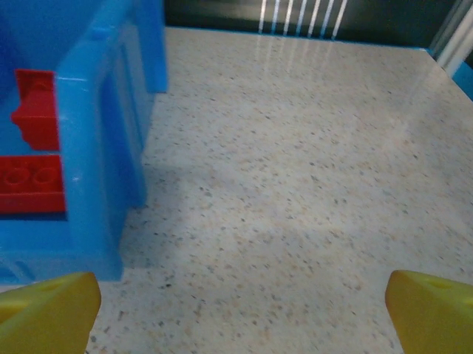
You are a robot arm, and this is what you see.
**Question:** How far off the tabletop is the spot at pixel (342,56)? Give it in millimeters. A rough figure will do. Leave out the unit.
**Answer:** 0

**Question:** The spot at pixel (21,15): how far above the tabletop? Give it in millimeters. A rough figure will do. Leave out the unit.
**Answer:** 57

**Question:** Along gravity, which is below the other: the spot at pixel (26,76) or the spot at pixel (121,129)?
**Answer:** spot at pixel (26,76)

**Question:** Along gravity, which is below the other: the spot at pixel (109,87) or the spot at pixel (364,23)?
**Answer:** spot at pixel (364,23)

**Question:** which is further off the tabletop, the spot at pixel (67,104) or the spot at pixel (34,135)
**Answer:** spot at pixel (67,104)

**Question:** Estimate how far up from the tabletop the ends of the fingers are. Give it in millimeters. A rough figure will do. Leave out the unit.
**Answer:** 73

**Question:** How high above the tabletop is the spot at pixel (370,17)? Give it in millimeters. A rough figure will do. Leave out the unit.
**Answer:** 24

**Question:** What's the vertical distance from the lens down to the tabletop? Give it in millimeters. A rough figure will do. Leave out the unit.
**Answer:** 165

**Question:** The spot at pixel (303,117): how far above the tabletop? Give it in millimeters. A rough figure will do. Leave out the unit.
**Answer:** 0

